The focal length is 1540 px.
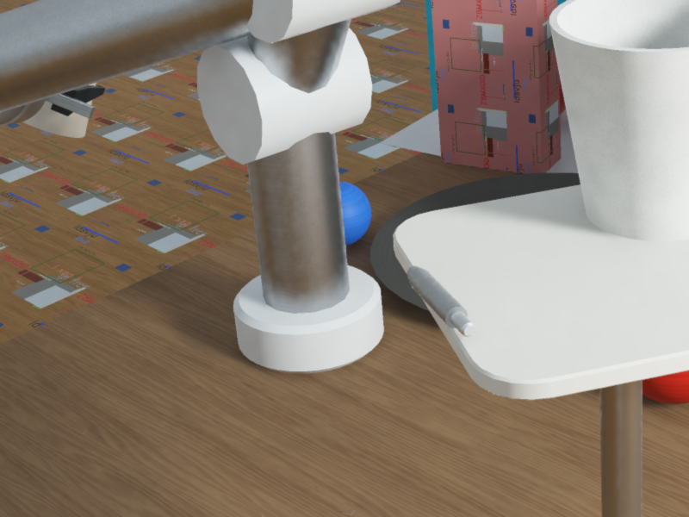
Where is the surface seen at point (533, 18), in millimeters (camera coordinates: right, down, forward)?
(144, -183, 1176)

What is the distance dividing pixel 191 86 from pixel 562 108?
8.513 ft

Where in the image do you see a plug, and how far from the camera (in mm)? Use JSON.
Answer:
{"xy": [440, 300], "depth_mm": 554}

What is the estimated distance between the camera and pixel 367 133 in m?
3.444

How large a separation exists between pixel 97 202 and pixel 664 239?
271.4cm

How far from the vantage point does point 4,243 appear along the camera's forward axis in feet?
10.127

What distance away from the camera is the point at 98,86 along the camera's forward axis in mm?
1217

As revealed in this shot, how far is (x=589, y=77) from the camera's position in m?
0.572

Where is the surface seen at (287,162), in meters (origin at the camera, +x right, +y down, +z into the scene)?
(-0.035, -0.059, 0.942)

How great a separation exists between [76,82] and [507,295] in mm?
440

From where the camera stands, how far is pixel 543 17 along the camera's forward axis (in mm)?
1183

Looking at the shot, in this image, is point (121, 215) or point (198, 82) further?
point (121, 215)

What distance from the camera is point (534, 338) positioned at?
54.0 centimetres

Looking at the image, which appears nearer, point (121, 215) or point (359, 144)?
point (121, 215)

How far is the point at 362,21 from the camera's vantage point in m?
4.174

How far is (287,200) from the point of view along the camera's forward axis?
954 millimetres

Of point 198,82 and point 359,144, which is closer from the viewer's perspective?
point 198,82

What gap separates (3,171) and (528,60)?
7.925ft
